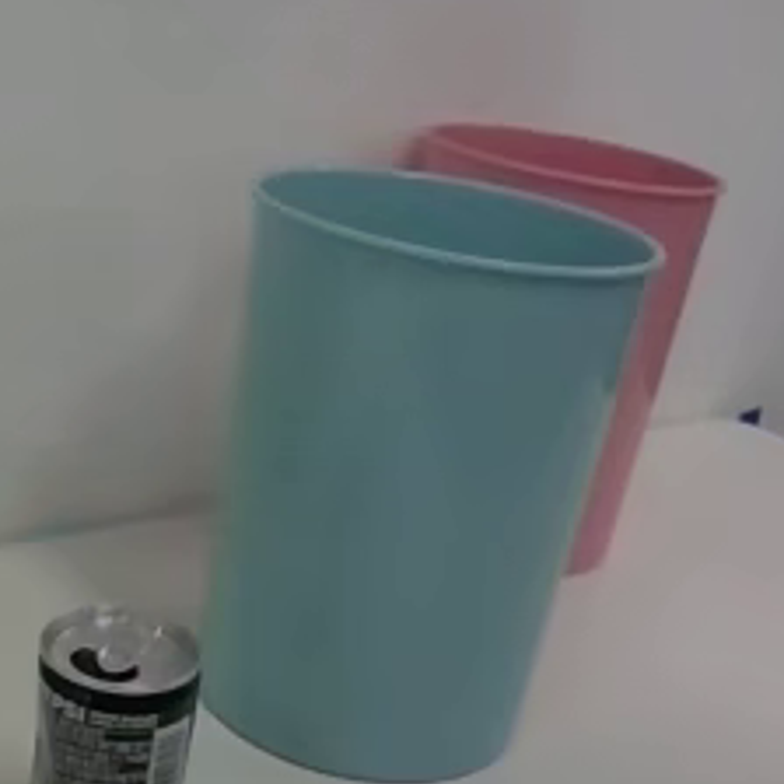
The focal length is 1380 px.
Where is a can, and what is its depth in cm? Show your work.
Position in the image: (117, 708)
Edges: (32, 767), (178, 780)
Size in pixels = sqrt((178 - 32)**2 + (780 - 767)**2) = 147 px
Physical size ~ 4.7 cm
Distance = focal length * physical size / size in pixels = 1380 * 4.7 / 147 = 44.1 cm
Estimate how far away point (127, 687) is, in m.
0.422
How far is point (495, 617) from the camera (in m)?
0.550
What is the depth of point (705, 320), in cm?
103.7
